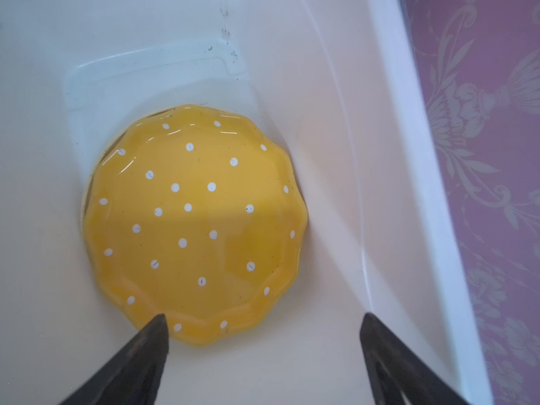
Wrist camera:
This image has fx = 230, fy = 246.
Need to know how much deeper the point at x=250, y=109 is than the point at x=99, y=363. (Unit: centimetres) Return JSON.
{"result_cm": 8.3}

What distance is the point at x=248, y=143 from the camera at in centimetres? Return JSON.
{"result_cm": 20.8}

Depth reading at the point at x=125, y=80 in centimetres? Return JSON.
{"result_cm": 23.0}

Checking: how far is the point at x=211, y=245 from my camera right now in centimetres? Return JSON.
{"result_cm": 20.9}

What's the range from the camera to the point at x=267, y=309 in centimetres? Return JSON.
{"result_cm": 20.3}

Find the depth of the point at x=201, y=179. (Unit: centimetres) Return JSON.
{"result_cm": 20.8}

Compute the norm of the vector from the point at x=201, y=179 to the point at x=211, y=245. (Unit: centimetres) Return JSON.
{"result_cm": 5.8}

